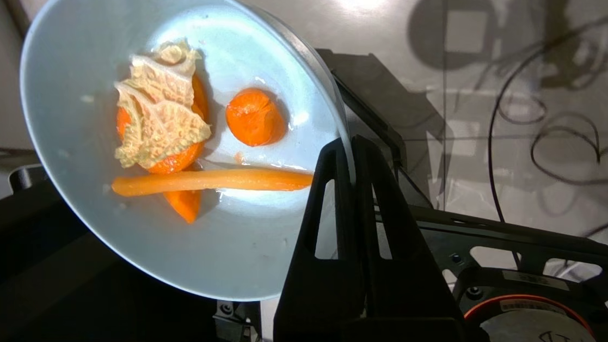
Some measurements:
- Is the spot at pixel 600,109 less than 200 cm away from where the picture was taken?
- Yep
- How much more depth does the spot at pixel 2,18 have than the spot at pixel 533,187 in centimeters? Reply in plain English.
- Something like 20.8 cm.
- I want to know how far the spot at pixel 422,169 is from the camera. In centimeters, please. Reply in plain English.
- Around 77.4 cm.
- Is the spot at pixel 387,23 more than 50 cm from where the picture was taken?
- Yep
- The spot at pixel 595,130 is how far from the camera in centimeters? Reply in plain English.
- The spot at pixel 595,130 sits about 63.5 cm away.
